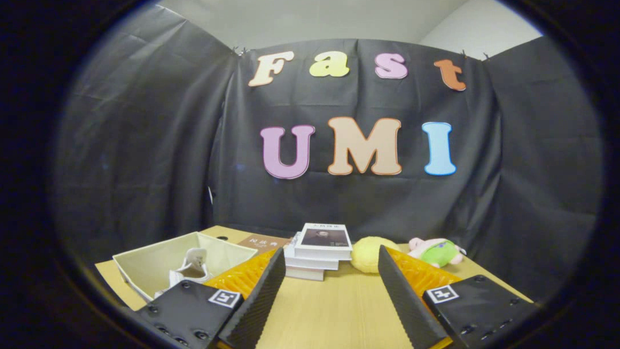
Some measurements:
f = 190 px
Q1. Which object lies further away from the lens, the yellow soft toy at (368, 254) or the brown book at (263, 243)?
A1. The brown book is the farther one.

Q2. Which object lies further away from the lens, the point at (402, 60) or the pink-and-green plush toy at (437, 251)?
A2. The point at (402, 60) is the farther one.

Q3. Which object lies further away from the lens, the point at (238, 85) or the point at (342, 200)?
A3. The point at (238, 85) is the farther one.

